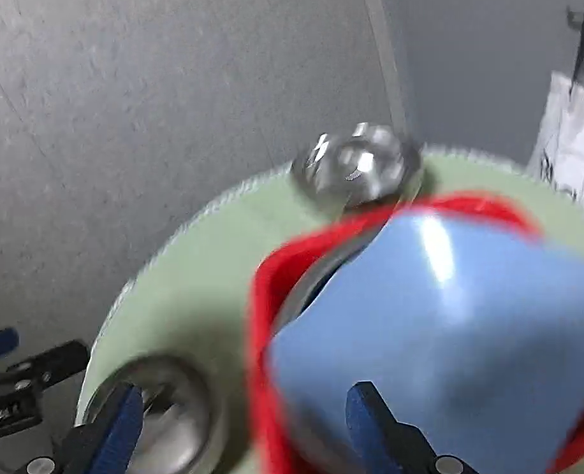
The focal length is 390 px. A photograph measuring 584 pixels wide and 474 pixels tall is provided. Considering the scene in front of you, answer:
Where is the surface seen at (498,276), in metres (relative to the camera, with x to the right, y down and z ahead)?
(0.120, 0.019, 0.204)

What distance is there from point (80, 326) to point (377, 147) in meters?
1.042

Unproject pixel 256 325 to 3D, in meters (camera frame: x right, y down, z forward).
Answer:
(-0.022, 0.056, 0.243)

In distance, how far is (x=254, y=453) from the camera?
25.3 cm

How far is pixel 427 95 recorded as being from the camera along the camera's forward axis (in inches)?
47.85

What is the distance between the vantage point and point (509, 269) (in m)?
0.203

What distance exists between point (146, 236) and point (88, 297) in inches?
10.07

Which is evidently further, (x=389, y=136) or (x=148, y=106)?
(x=148, y=106)

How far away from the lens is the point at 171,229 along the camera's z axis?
1.101m

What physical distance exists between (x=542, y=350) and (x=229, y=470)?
0.733 ft

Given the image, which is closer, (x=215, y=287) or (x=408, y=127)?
(x=215, y=287)

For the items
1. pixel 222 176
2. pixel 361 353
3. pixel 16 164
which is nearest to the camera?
pixel 361 353

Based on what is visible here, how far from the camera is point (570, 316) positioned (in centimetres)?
17.3

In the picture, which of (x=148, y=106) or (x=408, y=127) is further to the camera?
(x=408, y=127)

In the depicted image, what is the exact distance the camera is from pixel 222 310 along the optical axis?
0.364 meters

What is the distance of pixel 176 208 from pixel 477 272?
3.218 ft

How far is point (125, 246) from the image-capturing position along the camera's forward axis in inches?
40.96

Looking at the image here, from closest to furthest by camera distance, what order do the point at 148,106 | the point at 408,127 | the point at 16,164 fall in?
1. the point at 16,164
2. the point at 148,106
3. the point at 408,127

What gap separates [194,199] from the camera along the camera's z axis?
1.105 metres

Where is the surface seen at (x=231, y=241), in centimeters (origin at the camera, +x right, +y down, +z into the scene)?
(-6.7, 0.5, 43.2)

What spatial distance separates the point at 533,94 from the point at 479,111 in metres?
0.223

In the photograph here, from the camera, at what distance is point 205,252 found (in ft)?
1.415

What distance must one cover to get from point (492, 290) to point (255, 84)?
993 mm
